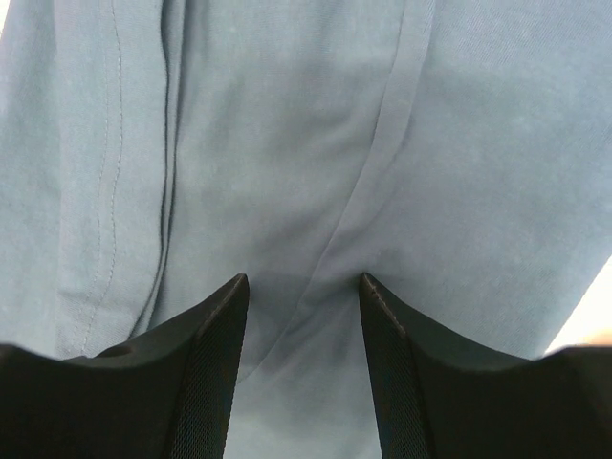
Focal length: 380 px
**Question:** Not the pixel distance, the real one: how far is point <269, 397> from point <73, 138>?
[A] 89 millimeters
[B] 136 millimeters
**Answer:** [B] 136 millimeters

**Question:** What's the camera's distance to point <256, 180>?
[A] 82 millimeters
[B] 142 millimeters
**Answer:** [B] 142 millimeters

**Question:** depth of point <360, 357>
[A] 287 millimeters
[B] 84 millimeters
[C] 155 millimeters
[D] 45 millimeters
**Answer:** [C] 155 millimeters

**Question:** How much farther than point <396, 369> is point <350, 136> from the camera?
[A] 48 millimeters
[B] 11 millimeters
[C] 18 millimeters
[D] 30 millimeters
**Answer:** [A] 48 millimeters

